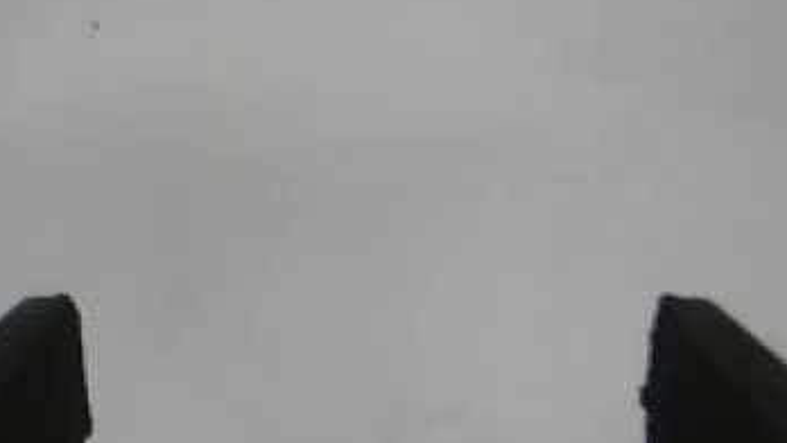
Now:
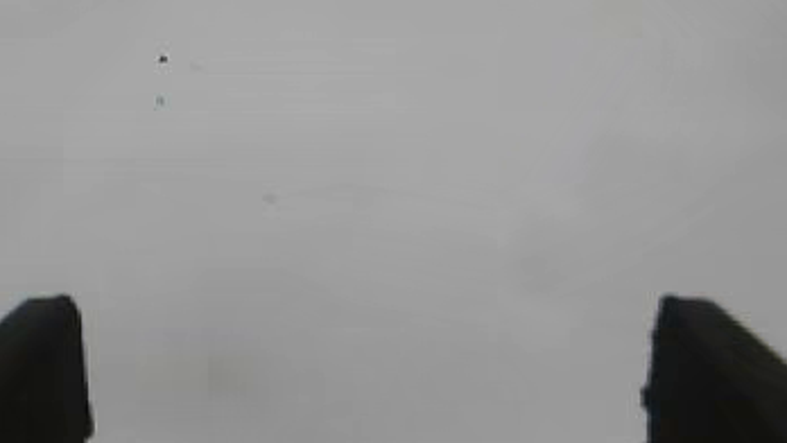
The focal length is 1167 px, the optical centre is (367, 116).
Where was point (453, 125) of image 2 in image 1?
[384, 31]
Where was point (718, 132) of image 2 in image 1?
[637, 20]
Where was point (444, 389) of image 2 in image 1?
[391, 295]
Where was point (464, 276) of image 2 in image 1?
[404, 184]
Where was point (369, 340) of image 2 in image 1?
[319, 253]
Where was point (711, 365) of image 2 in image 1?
on the gripper
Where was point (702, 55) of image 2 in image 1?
out of view
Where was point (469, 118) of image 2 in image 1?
[398, 23]
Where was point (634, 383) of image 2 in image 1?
on the gripper
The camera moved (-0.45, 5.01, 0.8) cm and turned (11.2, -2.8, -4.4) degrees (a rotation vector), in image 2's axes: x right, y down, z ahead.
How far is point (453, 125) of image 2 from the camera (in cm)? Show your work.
Same point in image 1: (384, 31)
Lens distortion: small
Corrected for the turn = (384, 31) rotated by (-11.2, 2.8, 4.4) degrees = (439, 264)
Disparity in y = 264 − 125 = 139 px
Pixels from centre = 264 − 116 = 148 px
Depth = (focal length × move down − pixels from centre × move ahead) ÷ disparity = (1167 × 5.01 − 148 × 0.8) ÷ 139 = (5846.67 − 118.4) ÷ 139 = 5728.27 ÷ 139 = 41.2 cm
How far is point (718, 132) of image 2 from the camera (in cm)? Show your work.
Same point in image 1: (637, 20)
Lens distortion: small
Corrected for the turn = (637, 20) rotated by (-11.2, 2.8, 4.4) degrees = (697, 273)
Disparity in y = 273 − 132 = 141 px
Pixels from centre = 273 − 116 = 157 px
Depth = (focal length × move down − pixels from centre × move ahead) ÷ disparity = (1167 × 5.01 − 157 × 0.8) ÷ 141 = (5846.67 − 125.6) ÷ 141 = 5721.07 ÷ 141 = 40.6 cm
